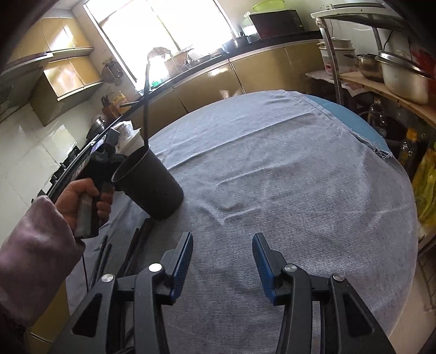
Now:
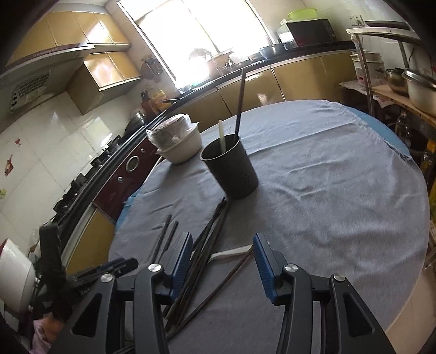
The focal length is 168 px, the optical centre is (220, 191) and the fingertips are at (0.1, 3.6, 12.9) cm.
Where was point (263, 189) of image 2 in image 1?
[186, 208]
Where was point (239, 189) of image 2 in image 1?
[157, 210]
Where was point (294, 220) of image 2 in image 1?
[213, 253]
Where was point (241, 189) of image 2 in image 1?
[160, 210]
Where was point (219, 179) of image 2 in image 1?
[135, 199]
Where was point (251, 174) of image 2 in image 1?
[171, 190]
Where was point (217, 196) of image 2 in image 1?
[143, 216]
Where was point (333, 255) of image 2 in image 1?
[259, 306]
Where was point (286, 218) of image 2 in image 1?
[205, 249]
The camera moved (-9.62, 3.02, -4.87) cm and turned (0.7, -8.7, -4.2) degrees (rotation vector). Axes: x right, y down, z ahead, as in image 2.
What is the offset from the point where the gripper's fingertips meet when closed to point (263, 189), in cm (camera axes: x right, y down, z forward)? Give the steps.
Match in image 1: (186, 208)
Lens distortion: small
With the camera's turn undone = (186, 208) rotated by (-0.7, 8.7, 4.2) degrees = (211, 208)
Parallax in x = 211 - 263 = -52 px
Pixels from centre = 211 - 220 = -9 px
Depth = (focal length * move right - pixels from centre * move ahead) / parallax = (168 * (-9.62) - (-9) * (-4.87)) / (-52) = (-1616.16 - 43.83) / (-52) = -1659.99 / (-52) = 31.9 cm
Right of the camera = (x - centre x) * depth / focal length = (263 - 220) * 31.9 / 168 = 8.2 cm
Down from the camera = (y - centre y) * depth / focal length = (189 - 191) * 31.9 / 168 = -0.4 cm
Offset = (right, down, depth) - fingertips = (8.2, -0.4, 31.9) - (0.1, 3.6, 12.9) = (8.1, -4.0, 19.0) cm
Is that point where the fingertips would close? no
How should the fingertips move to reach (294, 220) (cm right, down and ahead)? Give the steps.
Match in image 1: (213, 253)
Lens distortion: too large to triangulate
Depth: about 23.2 cm
Right of the camera: about 11.0 cm
Down from the camera: about 4.4 cm
Offset = (right, down, depth) - fingertips = (11.0, 4.4, 23.2) - (0.1, 3.6, 12.9) = (10.9, 0.8, 10.3) cm
Is that point where the fingertips would close? no
